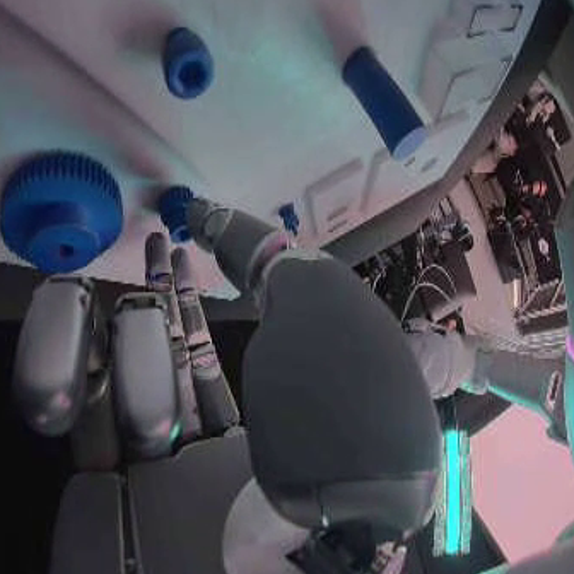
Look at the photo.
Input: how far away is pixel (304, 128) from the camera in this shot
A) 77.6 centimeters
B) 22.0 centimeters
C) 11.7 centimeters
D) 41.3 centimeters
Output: C
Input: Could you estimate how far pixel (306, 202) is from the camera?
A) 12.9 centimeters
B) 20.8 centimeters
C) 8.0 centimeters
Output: B
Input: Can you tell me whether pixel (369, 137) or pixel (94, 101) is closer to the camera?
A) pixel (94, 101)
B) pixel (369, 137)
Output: A
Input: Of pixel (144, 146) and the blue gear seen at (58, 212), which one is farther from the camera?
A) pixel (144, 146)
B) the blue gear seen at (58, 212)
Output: A
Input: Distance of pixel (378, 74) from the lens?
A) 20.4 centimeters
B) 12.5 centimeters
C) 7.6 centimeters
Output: C
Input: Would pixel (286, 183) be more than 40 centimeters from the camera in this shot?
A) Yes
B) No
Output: B
